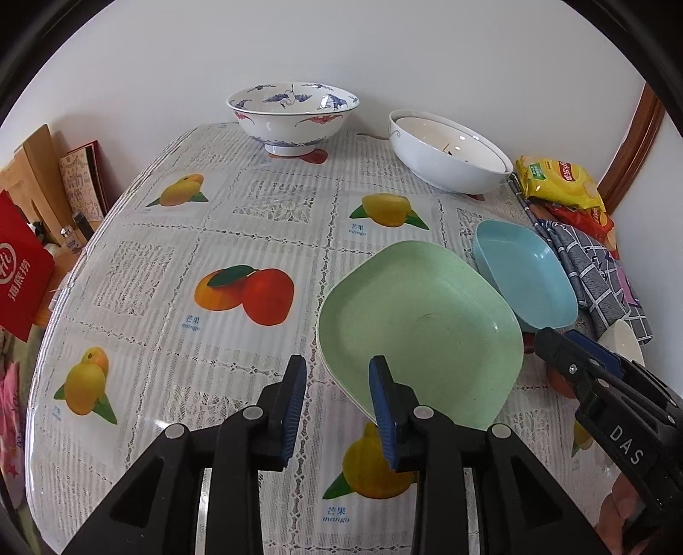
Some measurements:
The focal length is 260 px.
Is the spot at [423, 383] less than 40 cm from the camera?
Yes
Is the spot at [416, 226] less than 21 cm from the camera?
No
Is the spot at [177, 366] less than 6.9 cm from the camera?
No
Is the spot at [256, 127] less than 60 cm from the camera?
Yes
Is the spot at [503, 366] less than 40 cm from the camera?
Yes
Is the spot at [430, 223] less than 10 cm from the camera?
No
